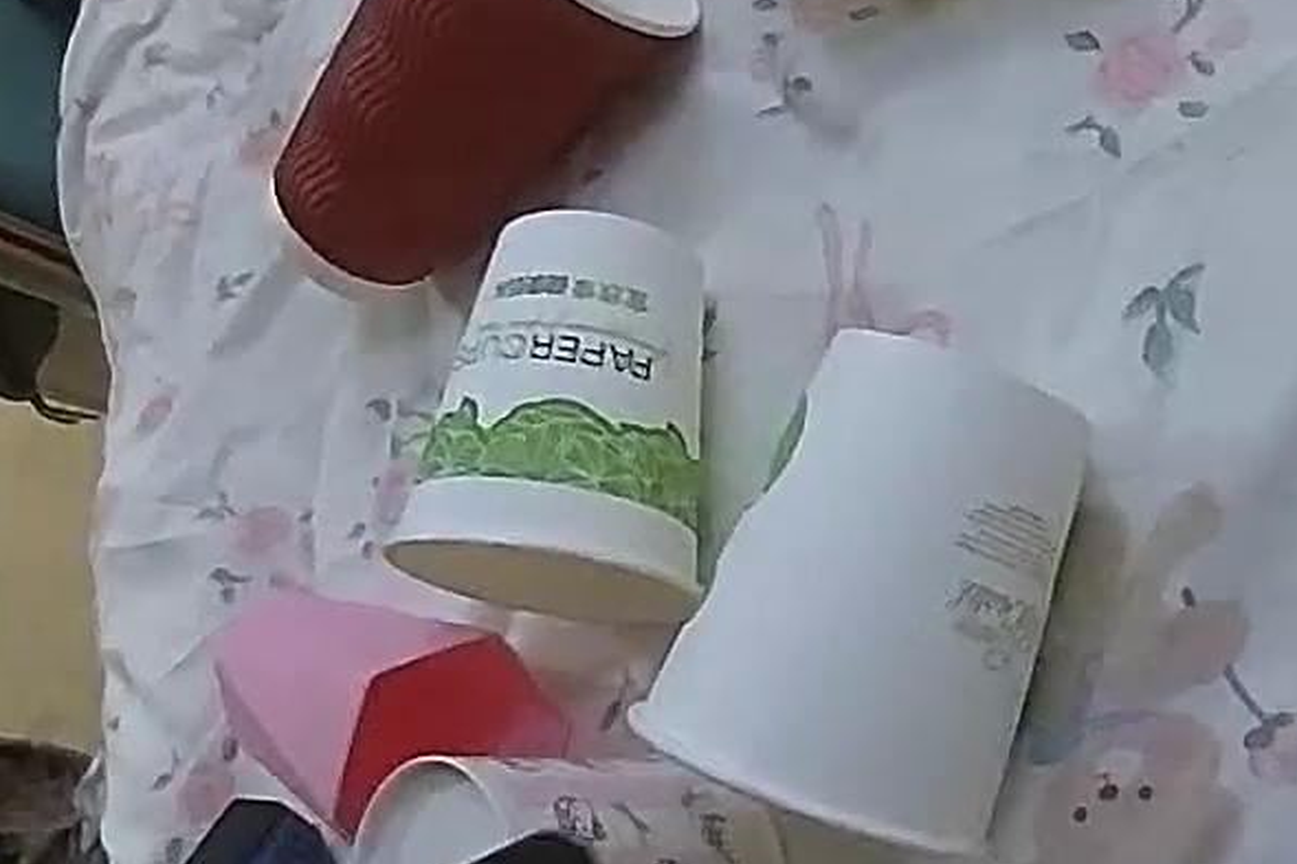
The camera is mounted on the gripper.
Which side of the red ribbed cup located at (x=515, y=9) would I tap, left or right as seen in the image, to move it farther from the white cup located at (x=856, y=654)?
Answer:
Right.
Starting your eye at the red ribbed cup located at (x=515, y=9) in the image and moving it to the white cup located at (x=856, y=654), does your gaze move right or left?
Answer:
Right.
Suppose both were swapped for identical balls at the same spots. Which ball would appear tinier, the white cup located at (x=856, y=654) or the red ribbed cup located at (x=515, y=9)?
Answer:
The red ribbed cup.
